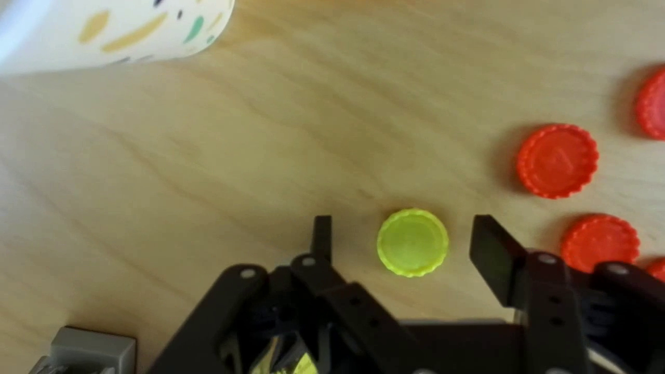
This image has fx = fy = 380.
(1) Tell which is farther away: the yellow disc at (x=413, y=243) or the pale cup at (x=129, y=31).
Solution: The yellow disc
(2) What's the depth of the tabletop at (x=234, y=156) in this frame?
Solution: ~169 mm
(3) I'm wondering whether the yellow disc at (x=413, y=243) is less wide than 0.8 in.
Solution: No
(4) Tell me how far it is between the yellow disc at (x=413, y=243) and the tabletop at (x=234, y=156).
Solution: ~89 mm
